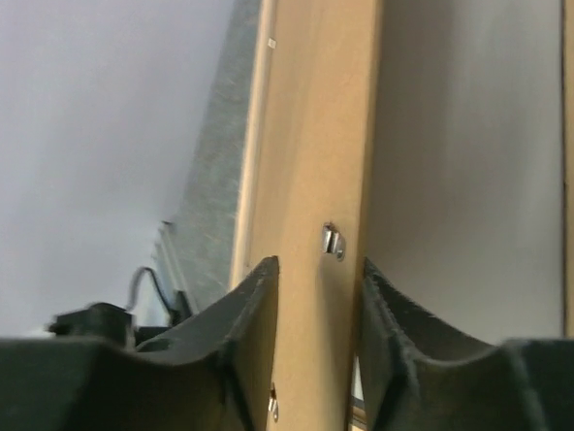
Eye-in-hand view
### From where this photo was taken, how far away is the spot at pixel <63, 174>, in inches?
roughly 28 in

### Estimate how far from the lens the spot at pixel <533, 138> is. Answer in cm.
roughly 18 cm

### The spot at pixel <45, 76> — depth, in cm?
roughly 64 cm

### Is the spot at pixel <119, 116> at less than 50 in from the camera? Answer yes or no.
yes

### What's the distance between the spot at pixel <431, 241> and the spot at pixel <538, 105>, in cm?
roughly 8 cm

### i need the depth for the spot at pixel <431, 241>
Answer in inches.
roughly 8 in

